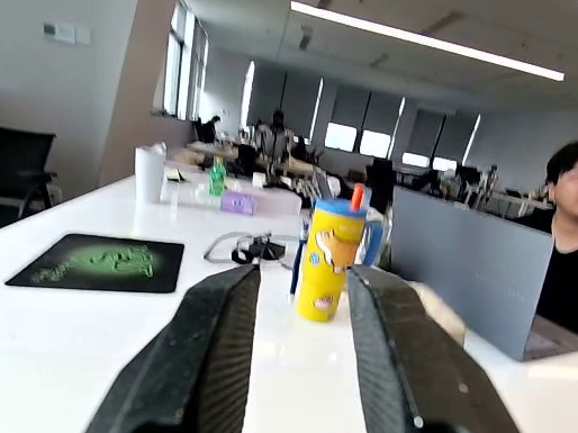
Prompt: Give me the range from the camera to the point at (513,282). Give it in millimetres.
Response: It's about 508 millimeters away.

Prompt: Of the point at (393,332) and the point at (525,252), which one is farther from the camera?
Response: Farther: the point at (525,252)

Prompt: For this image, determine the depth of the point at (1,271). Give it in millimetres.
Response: Close to 542 millimeters.

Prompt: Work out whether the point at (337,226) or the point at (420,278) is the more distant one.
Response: Probably the point at (420,278).

